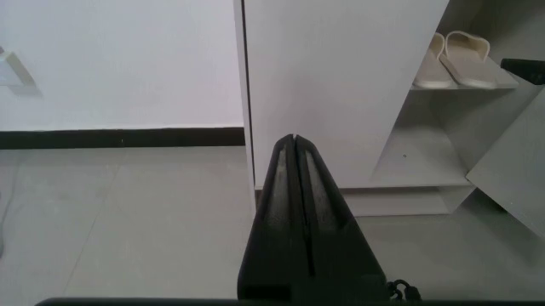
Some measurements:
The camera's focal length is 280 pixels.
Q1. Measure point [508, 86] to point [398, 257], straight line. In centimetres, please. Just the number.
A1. 33.2

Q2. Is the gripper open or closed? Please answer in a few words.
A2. The gripper is closed.

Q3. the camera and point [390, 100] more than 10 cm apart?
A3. Yes.

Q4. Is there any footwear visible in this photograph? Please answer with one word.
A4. Yes

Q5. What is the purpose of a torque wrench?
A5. A torque wrench is used to tighten a fastener to a specified torque.

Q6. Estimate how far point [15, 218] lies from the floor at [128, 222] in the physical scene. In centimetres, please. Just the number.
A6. 22.9

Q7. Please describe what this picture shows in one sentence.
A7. A dark gripper extends over a pale floor toward a white cabinet, which has a pair of light-coloured shoes on a shelf at the right.

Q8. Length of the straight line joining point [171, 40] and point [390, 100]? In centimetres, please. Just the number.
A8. 37.8

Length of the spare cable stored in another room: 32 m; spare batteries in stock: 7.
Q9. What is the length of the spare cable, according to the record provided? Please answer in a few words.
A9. 32 m

